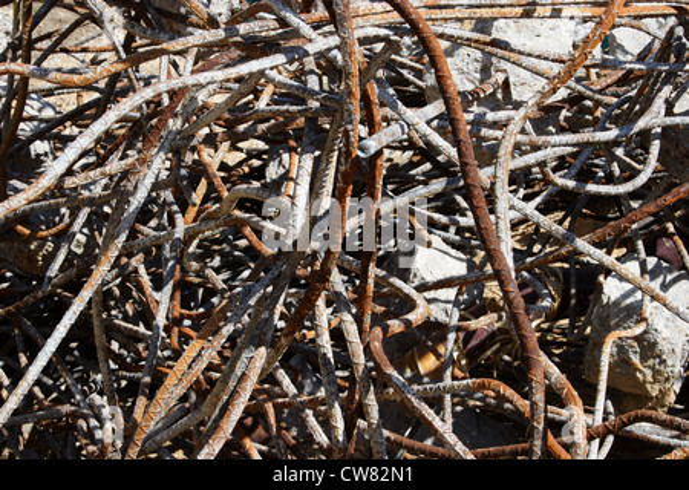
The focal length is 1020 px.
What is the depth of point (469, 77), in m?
1.081
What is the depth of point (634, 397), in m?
0.974
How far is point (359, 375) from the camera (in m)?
0.754
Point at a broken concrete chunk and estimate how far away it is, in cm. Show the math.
Location: (434, 271)
Edges: (398, 250), (473, 300)
Apparent size = √((473 − 398)² + (300 − 250)²) = 90 px
True size ≈ 9.0 cm
Distance from the camera = focal length × true size ÷ apparent size = 1020 × 9.0 ÷ 90 = 102.0 cm
